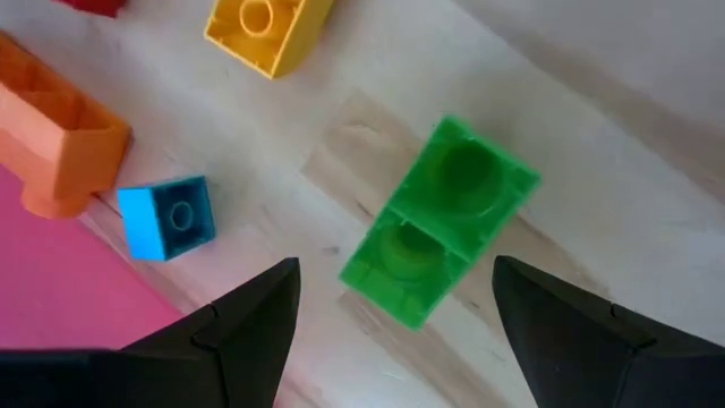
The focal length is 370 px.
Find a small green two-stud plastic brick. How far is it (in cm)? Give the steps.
Location: (440, 221)
Edge pixels: (383, 308), (494, 145)
Apparent size = sqrt((494 - 383)^2 + (308 - 145)^2) = 197 px
Physical size: about 6.1 cm
Distance from the camera = focal length * physical size / apparent size = 370 * 6.1 / 197 = 11.5 cm
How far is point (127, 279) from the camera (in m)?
0.205
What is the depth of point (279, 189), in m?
0.165
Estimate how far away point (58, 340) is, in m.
0.242
